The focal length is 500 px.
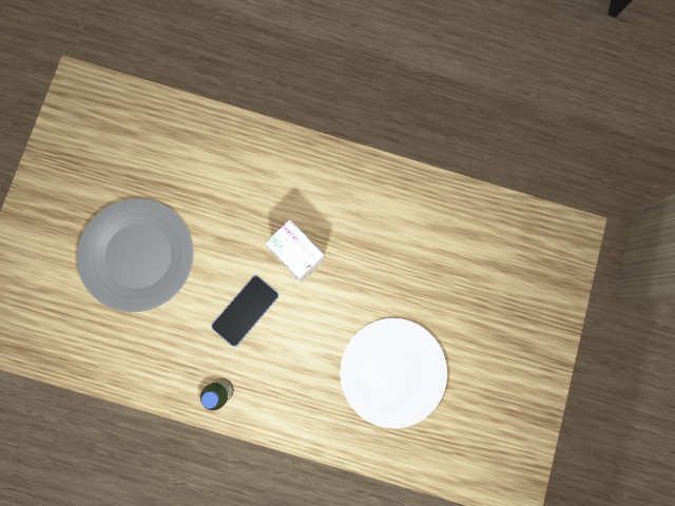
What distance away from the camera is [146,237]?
109.2 centimetres

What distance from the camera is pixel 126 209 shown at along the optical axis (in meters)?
1.09

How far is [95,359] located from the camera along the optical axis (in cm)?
105.9

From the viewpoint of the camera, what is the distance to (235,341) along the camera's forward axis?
1.07 m

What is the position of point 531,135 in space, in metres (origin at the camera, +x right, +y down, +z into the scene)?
(0.756, -0.459, 1.962)

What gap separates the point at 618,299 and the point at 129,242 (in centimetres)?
172.6

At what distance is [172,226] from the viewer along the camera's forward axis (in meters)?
1.09

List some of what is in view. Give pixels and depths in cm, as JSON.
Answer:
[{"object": "phone", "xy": [245, 311], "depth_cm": 107.9}, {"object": "plate", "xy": [135, 255], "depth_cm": 108.6}, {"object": "box", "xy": [295, 251], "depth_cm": 94.8}]

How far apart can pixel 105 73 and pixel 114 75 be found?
0.02 m

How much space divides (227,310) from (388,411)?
0.41 m

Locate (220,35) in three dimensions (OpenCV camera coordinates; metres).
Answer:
(-0.452, -0.845, 1.949)

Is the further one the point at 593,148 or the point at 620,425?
the point at 593,148

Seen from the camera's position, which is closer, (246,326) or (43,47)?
(246,326)

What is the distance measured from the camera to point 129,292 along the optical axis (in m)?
1.07

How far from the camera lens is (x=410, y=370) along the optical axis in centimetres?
108.5

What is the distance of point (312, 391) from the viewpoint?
3.521 ft

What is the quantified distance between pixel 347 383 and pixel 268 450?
860mm

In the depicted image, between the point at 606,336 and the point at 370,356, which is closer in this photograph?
the point at 370,356
